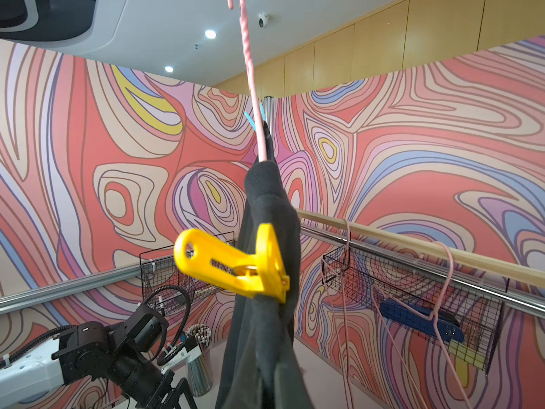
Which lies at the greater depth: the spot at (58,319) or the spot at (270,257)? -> Farther: the spot at (58,319)
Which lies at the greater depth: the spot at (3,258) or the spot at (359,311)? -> Farther: the spot at (359,311)
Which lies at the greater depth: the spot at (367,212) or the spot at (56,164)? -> Farther: the spot at (367,212)
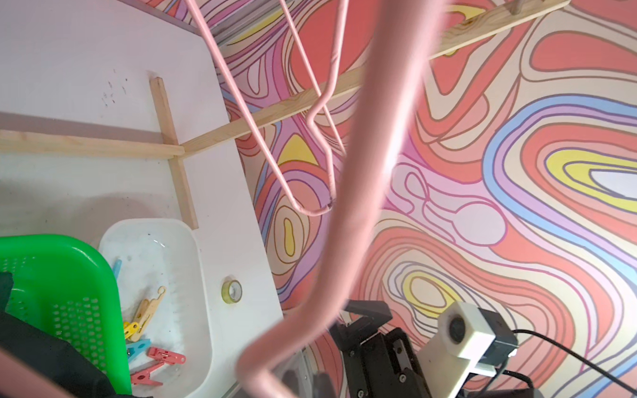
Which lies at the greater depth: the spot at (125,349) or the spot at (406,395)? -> Farther: the spot at (125,349)
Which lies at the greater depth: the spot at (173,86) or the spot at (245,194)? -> Farther: the spot at (245,194)
